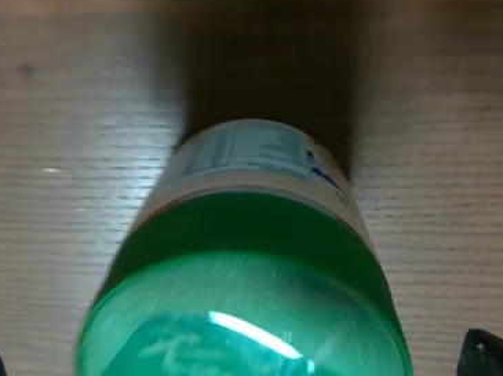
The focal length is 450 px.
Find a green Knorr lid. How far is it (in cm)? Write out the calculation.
Pixel: (243, 356)
Endpoints: (84, 327), (398, 327)
Size in pixels = 398 - 84 = 314 px
Physical size ≈ 5.6 cm
Depth = focal length · physical size / size in pixels = 450 · 5.6 / 314 = 8.0 cm
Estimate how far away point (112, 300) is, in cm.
7.8
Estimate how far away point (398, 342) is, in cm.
7.8
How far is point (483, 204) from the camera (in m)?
0.152
